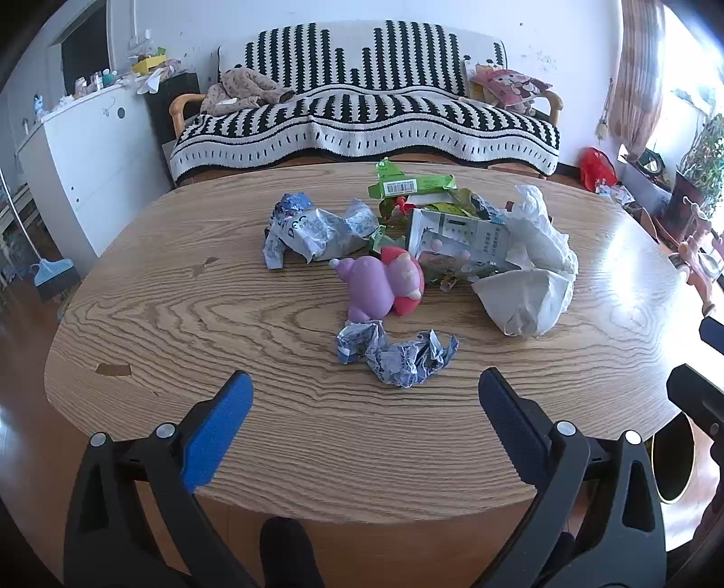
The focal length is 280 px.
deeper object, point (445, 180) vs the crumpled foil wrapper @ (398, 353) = Point (445, 180).
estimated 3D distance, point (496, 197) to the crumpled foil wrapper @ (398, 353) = 0.360 m.
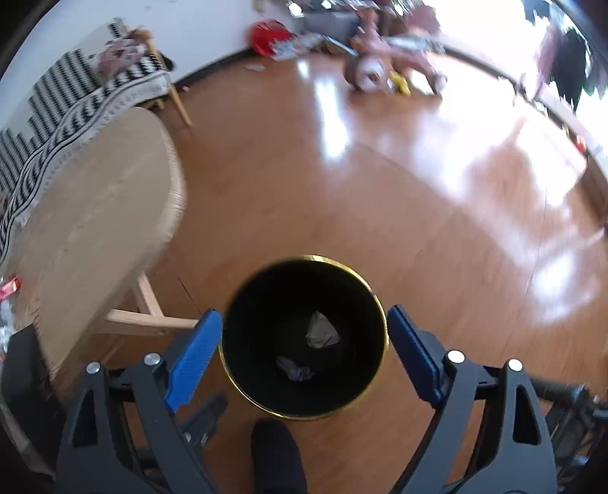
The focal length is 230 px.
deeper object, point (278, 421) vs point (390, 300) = Point (390, 300).
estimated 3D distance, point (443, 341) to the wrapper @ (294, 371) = 0.384 m.
